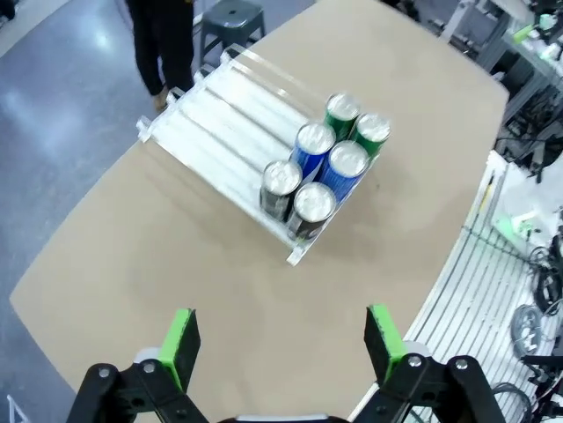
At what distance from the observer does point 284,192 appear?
0.407 m

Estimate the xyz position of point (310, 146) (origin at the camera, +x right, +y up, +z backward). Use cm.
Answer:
(3.7, 9.0, -41.5)

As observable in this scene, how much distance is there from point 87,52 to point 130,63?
0.457 metres

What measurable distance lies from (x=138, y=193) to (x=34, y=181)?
1.487 meters

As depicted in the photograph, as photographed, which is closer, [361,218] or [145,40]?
[361,218]

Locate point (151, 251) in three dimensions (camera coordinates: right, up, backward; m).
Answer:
(-0.216, -0.061, -0.491)

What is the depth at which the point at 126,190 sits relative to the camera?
52.1 centimetres

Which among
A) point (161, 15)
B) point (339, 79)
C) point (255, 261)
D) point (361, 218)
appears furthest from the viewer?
point (161, 15)

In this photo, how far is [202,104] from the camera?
1.918 feet

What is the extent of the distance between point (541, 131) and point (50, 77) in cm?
333.0

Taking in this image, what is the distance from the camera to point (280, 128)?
58.2 centimetres

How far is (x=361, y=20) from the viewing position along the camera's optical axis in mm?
734

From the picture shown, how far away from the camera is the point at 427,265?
0.527 m

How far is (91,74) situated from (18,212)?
1.013 m

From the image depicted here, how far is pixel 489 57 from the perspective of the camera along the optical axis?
1366mm

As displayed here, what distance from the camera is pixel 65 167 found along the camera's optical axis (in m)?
1.472

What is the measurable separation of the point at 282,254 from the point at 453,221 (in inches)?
13.49

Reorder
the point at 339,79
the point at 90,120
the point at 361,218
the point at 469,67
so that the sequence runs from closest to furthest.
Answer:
the point at 361,218 → the point at 339,79 → the point at 469,67 → the point at 90,120

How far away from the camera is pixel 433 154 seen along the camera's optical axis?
0.606 metres

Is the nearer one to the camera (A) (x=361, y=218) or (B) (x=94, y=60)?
(A) (x=361, y=218)

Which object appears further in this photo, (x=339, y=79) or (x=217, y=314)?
(x=339, y=79)

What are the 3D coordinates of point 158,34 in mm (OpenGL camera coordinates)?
(-474, 686, -1014)

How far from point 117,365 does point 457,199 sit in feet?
2.291
